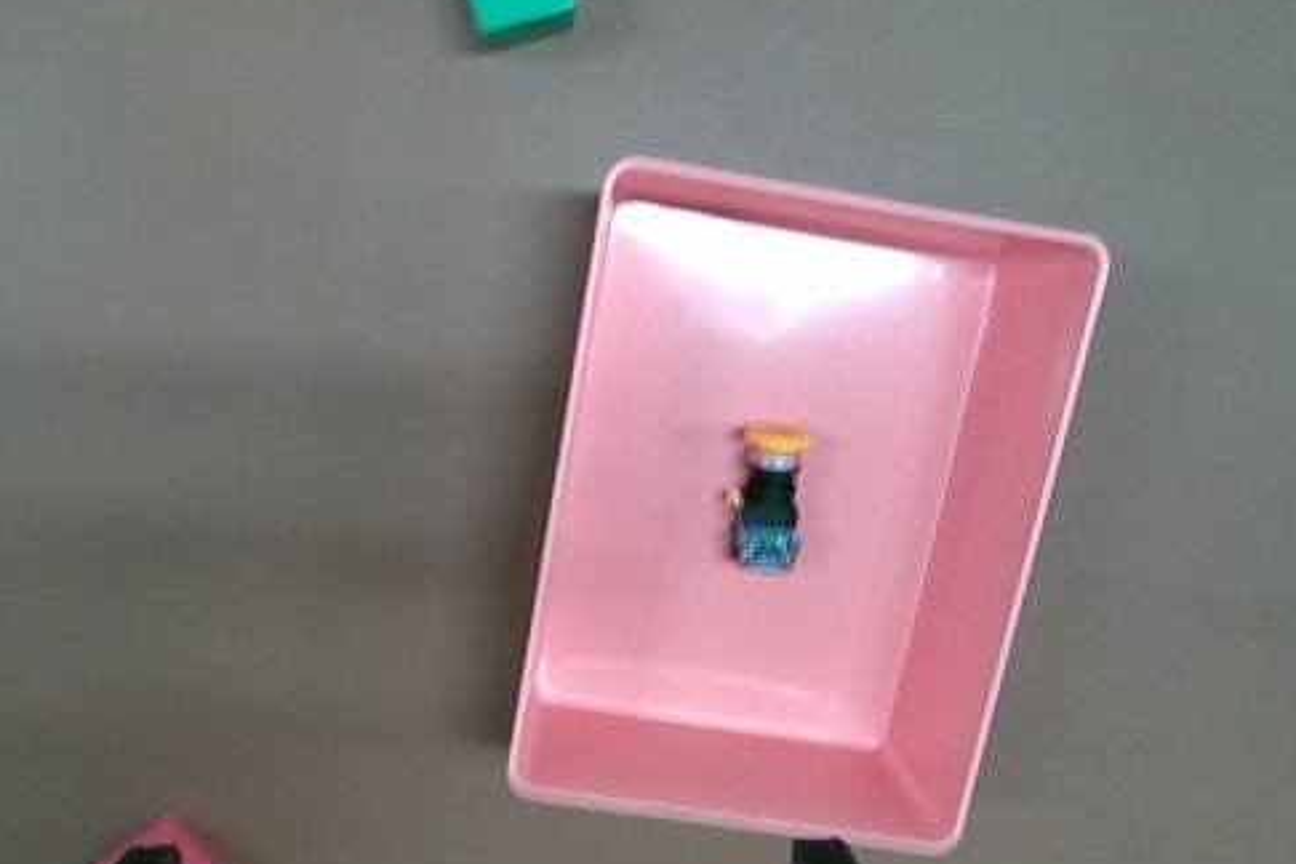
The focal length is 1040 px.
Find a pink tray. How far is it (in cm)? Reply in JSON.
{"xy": [814, 702], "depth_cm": 63.4}
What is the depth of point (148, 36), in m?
0.555
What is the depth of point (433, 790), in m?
0.647
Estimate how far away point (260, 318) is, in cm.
58.7
